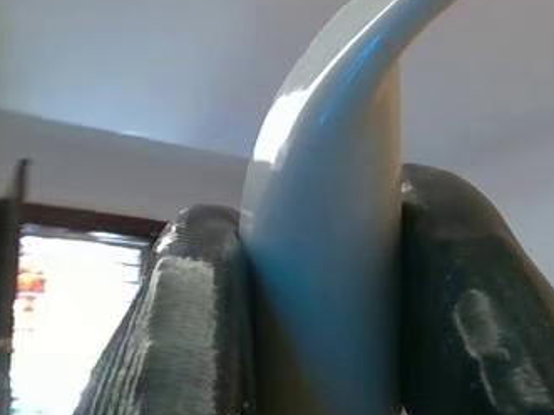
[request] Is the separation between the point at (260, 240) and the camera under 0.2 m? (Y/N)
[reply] Y
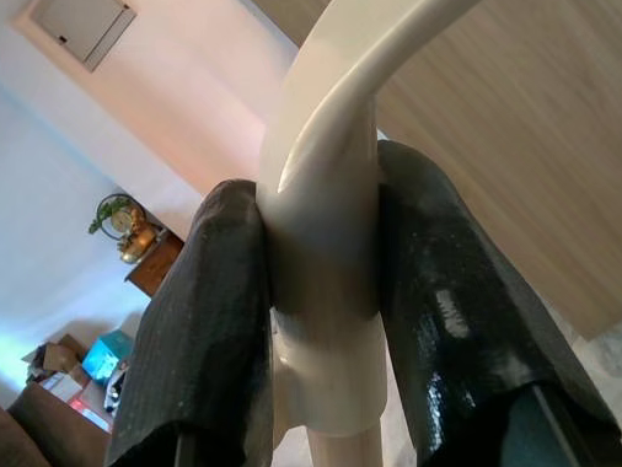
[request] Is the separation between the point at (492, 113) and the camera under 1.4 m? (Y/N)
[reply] Y
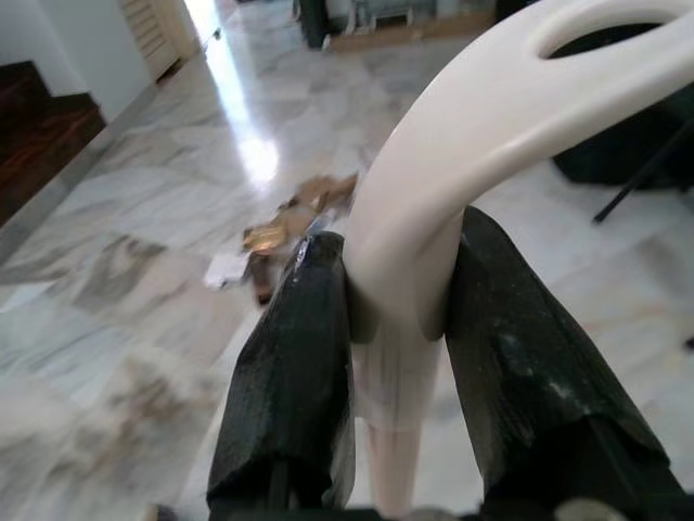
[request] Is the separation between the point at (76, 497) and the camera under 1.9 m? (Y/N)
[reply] Y
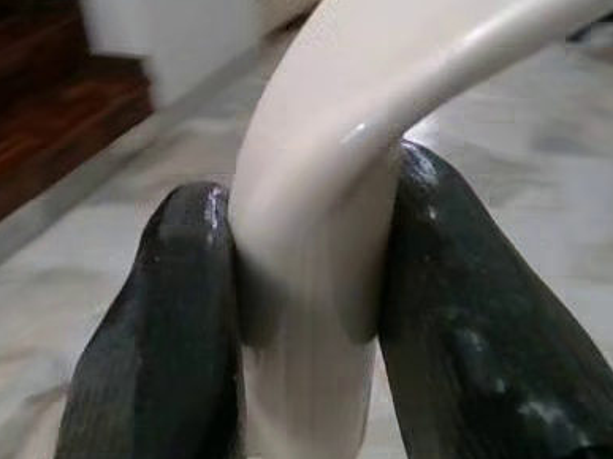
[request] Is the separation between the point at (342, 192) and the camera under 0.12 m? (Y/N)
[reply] Y
